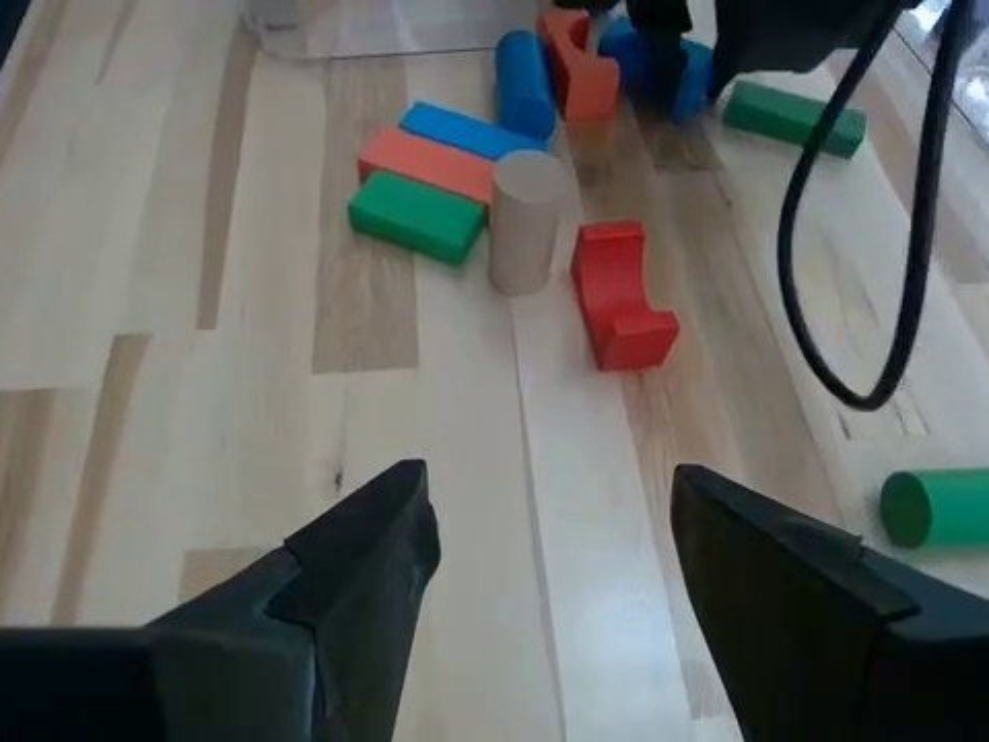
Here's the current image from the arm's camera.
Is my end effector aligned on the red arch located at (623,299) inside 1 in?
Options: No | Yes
No
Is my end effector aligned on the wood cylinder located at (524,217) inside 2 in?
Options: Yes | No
Yes
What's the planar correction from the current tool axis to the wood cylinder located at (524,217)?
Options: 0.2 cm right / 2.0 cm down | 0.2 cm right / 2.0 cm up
0.2 cm right / 2.0 cm up
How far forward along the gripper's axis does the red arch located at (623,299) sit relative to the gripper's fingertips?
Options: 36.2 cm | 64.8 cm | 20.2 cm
20.2 cm
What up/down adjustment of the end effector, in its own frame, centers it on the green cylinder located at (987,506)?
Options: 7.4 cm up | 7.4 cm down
7.4 cm down
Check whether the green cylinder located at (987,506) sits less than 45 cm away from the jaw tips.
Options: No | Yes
Yes
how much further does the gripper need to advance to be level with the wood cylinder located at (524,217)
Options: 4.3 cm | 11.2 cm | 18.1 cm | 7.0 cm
18.1 cm
